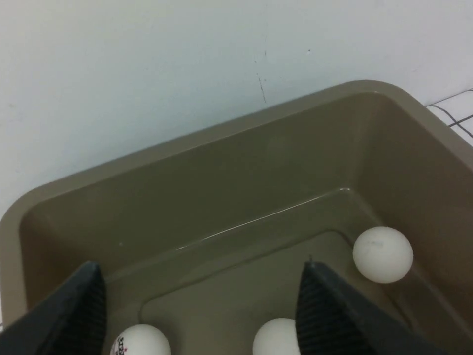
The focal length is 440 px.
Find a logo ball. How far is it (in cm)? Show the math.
Position in the image: (141, 341)
Opposite edges: (116, 339), (167, 339)
Size in the image = 167 - 116 = 51 px
True size: about 3.4 cm
Distance = focal length * true size / size in the image = 440 * 3.4 / 51 = 29.3 cm
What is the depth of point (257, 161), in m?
0.342
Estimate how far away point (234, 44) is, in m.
0.314
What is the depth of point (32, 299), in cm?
25.6
